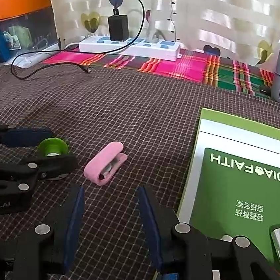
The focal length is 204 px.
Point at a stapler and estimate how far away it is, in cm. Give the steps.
Location: (106, 163)
Endpoints: (90, 180), (123, 147)
Apparent size = sqrt((123 - 90)**2 + (180 - 147)**2) = 47 px
Actual size ~ 4.6 cm
Distance from the camera = focal length * actual size / apparent size = 204 * 4.6 / 47 = 20.0 cm
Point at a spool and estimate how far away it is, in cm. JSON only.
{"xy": [53, 145], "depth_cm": 20.8}
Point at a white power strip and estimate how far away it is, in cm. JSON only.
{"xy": [130, 44], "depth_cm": 44.6}
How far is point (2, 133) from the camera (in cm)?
18.1
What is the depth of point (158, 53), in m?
0.421
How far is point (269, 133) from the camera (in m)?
0.187
